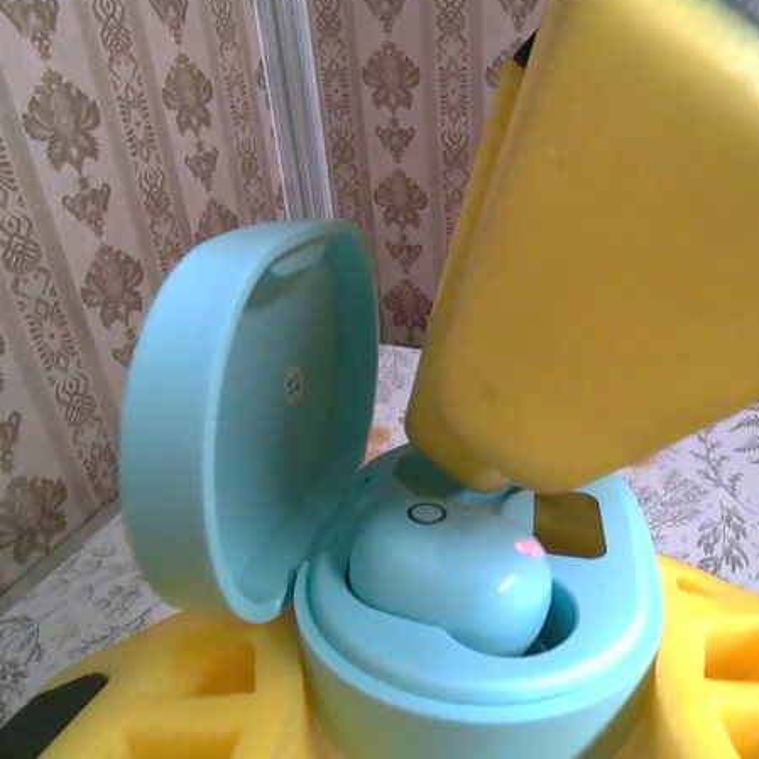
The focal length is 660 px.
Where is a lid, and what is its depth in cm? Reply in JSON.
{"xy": [247, 411], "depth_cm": 8.1}
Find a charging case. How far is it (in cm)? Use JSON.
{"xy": [251, 492], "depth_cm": 8.2}
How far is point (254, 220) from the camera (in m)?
0.732
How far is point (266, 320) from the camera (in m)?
0.082
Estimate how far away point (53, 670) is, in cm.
41.4
